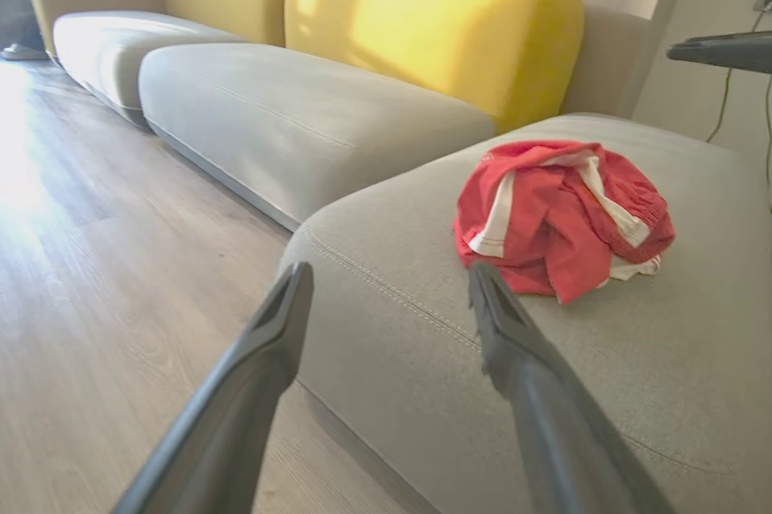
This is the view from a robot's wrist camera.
Operator: The cloth seen at 562,211 width?
Robot: Approx. 15.9 cm
Operator: The cloth seen at 562,211 — depth?
Robot: Approx. 37.2 cm
